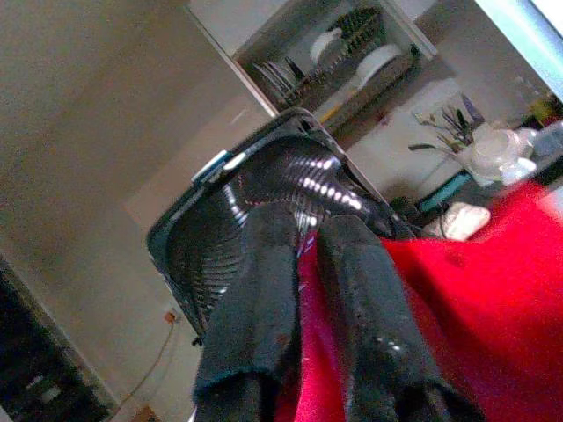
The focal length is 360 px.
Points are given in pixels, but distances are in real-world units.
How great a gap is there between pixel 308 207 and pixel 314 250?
65.0 centimetres

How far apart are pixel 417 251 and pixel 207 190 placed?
761 millimetres

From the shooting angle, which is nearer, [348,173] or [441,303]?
[441,303]

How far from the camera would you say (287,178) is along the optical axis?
76.5 centimetres

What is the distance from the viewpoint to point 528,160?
961 millimetres

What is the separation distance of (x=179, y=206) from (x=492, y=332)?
82.5cm

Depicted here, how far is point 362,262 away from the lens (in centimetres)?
7.0

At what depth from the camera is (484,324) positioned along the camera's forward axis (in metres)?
0.076

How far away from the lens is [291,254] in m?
0.072

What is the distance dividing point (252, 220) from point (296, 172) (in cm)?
67.4

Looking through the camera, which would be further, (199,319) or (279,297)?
(199,319)

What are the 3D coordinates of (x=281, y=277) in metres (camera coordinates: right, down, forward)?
(0.000, 0.013, 0.065)

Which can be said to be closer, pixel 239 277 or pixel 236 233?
pixel 239 277

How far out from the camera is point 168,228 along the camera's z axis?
87.3 cm

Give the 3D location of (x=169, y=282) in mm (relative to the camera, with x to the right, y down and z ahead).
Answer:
(-280, 190, 891)

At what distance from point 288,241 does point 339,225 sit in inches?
0.69

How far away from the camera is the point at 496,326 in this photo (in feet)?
0.247

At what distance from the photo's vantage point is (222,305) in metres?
0.063

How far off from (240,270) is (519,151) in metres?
1.121

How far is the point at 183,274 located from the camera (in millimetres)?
869

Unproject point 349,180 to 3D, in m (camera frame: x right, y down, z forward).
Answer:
(0.142, -0.055, 0.728)
